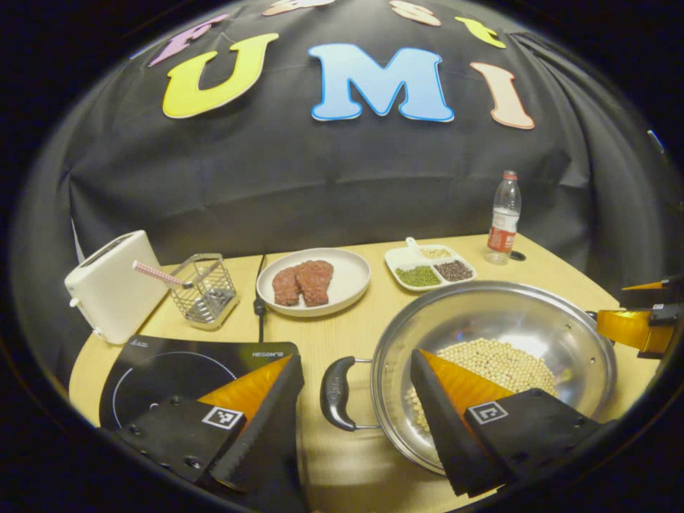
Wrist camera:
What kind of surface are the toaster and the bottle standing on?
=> A light wooden table
In this picture, how far from the camera is the black induction cooktop located at 178,367? Measure in centimetres. No need to be exact.
=> about 18 cm
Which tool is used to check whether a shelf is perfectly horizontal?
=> A spirit level
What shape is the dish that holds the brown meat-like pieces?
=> The dish is oval.
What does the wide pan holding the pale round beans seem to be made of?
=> It seems to be made of shiny metal.
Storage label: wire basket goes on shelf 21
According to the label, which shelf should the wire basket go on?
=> Shelf 21
Is the wide steel pot located at 534,313 farther from the camera than the spot at pixel 287,179, or is it the other way around?
=> the spot at pixel 287,179
